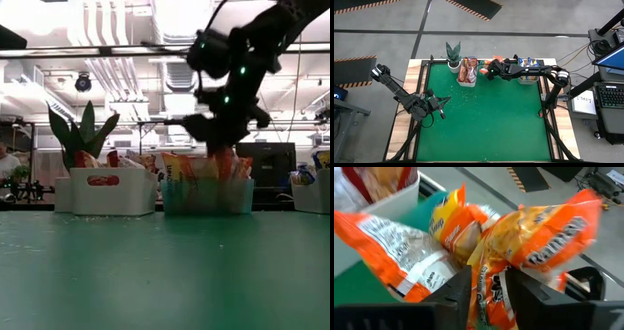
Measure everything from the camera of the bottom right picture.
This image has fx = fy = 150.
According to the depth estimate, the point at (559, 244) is 7.7 cm from the camera.
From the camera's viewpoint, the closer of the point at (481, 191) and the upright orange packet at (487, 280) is the upright orange packet at (487, 280).
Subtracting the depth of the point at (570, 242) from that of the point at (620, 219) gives 199.9 cm.
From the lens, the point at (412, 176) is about 17.1 cm away.
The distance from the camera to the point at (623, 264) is 168.5 cm.
